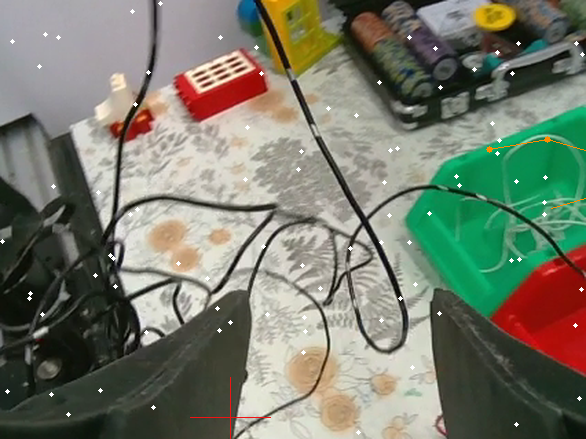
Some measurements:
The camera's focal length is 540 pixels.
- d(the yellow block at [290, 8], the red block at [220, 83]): 11.9 centimeters.
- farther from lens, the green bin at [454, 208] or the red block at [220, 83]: The red block.
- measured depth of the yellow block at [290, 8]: 63.3 centimeters.
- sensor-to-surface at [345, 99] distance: 64.0 centimeters.
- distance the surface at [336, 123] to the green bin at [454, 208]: 20.8 centimeters.
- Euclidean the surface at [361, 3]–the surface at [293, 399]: 51.0 centimeters.
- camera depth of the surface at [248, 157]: 60.5 centimeters.
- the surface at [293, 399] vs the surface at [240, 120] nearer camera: The surface at [293, 399].
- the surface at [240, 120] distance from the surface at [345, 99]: 12.8 centimeters.
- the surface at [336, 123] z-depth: 61.5 centimeters.
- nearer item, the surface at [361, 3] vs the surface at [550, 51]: The surface at [550, 51].
